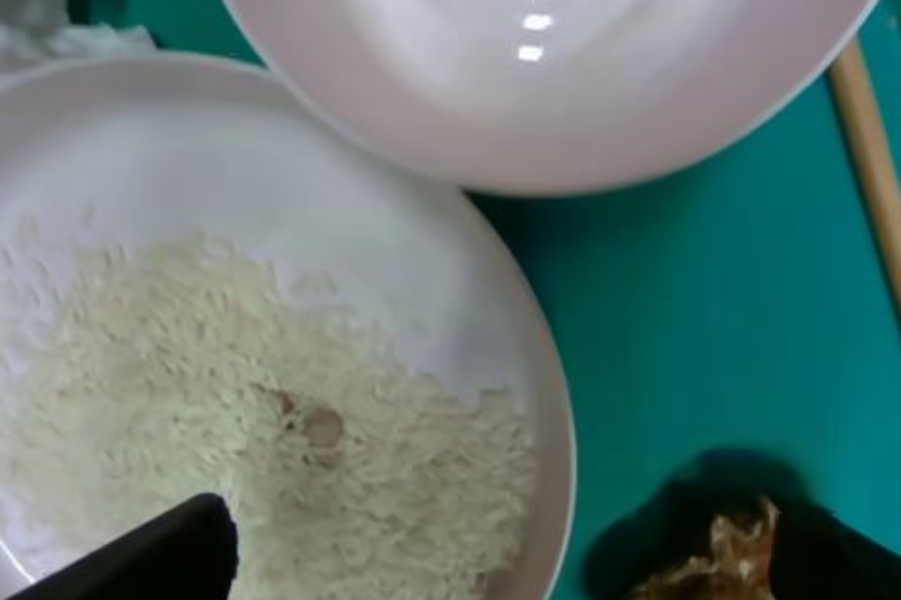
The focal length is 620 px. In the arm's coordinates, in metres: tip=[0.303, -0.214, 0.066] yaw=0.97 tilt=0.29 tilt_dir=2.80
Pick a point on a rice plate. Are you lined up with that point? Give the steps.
Rice plate: at (182, 348)
Going straight down, the gripper lands at: (520, 398)
Gap right in the image: about -0.089 m
Gap up in the image: about 0.010 m
Image right, in the arm's axes = (cos(yaw), sin(yaw)) = (cos(0.97), sin(0.97)) = (0.565, 0.825)
Image up, in the arm's axes = (-sin(yaw), cos(yaw)) = (-0.825, 0.565)
Move = gap right * image right + gap up * image up = -0.089 * (0.565, 0.825) + 0.010 * (-0.825, 0.565) = (-0.059, -0.068) m
New position = tip + move = (0.303, -0.214) + (-0.059, -0.068) = (0.244, -0.282) m
Distance to move = sqrt((-0.059)^2 + (-0.068)^2) = 0.090 m
Lined up (within 0.02 m)? 0.090 >= 0.02, so no
